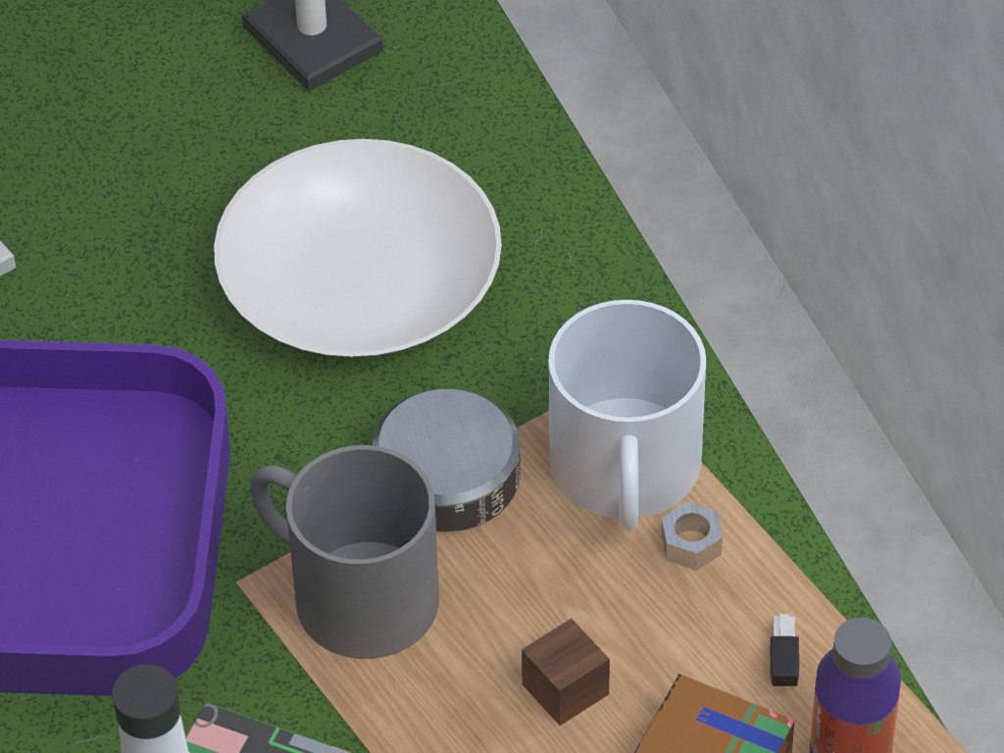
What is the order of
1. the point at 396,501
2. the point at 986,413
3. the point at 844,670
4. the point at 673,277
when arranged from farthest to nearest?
the point at 673,277 → the point at 986,413 → the point at 396,501 → the point at 844,670

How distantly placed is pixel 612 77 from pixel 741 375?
354 mm

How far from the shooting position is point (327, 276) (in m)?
2.23

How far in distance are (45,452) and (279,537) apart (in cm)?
16.3

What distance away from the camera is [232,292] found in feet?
7.18

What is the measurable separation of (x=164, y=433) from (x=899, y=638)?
0.89m

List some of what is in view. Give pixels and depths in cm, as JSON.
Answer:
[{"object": "plug", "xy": [784, 652], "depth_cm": 204.0}, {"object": "can", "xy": [457, 452], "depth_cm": 210.2}]

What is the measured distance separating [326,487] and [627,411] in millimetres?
207

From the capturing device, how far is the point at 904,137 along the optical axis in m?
2.74

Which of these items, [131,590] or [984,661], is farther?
[984,661]

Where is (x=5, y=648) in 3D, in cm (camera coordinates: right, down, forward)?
(-27.3, 15.0, 201.7)

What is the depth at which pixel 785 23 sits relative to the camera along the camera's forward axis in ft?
9.50

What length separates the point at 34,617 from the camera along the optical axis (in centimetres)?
207.5

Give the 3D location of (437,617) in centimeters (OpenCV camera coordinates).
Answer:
(-3.6, 13.6, 207.2)

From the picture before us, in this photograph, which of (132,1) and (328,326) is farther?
(132,1)

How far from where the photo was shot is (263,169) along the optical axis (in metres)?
2.25

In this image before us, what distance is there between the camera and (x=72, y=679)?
2033 mm

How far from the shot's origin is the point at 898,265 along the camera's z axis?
2.84m
